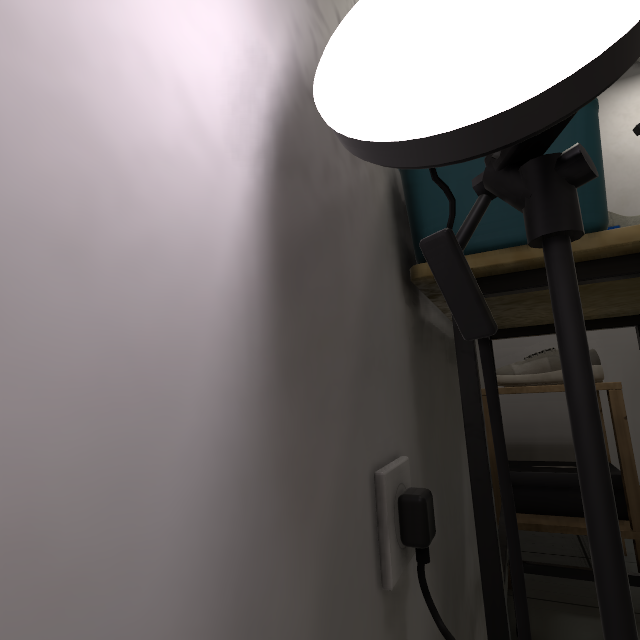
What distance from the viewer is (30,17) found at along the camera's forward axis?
0.11 m

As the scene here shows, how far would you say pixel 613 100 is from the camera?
2.65 meters

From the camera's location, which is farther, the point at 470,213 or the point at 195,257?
the point at 470,213

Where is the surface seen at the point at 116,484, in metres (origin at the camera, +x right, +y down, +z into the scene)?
(-0.060, 0.048, 0.120)

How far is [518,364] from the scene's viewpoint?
3.826 feet

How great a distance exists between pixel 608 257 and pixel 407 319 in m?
0.22

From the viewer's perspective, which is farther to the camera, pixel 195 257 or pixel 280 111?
pixel 280 111

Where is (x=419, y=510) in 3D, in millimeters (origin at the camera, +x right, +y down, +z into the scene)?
(78, 150, 322)

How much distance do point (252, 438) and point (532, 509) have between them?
3.914 ft

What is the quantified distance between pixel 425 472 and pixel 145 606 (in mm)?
411

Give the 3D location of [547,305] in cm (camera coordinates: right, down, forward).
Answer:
(38.1, -2.4, 68.4)

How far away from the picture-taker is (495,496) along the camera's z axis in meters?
1.07

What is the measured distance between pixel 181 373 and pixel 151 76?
112mm

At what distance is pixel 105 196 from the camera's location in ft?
0.42

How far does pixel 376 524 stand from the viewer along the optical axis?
313 millimetres

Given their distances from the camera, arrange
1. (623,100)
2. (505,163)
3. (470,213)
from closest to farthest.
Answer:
(505,163) < (470,213) < (623,100)

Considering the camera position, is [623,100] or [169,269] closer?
[169,269]

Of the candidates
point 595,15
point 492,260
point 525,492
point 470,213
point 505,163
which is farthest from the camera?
point 525,492

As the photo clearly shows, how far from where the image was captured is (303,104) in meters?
0.28

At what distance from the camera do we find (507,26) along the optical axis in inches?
5.70

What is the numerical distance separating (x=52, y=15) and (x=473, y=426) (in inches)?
18.86

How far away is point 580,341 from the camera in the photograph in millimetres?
189

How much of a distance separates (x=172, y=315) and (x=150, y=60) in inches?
3.83
